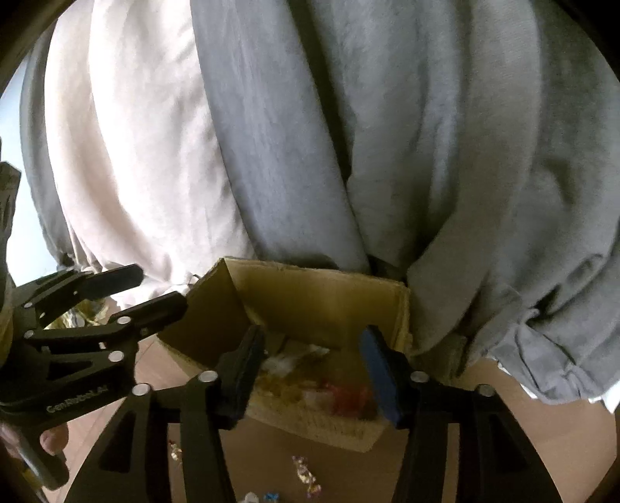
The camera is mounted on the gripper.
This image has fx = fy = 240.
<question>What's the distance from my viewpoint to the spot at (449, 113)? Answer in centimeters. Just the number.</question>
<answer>17.5</answer>
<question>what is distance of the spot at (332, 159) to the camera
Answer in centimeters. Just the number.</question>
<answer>17.5</answer>
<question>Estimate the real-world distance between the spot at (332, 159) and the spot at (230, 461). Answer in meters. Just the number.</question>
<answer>0.348</answer>
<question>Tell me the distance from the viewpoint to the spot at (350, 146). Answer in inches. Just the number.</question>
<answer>6.8</answer>
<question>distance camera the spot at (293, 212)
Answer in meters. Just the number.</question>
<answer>0.234</answer>
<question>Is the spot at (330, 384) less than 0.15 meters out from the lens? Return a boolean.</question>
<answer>False</answer>
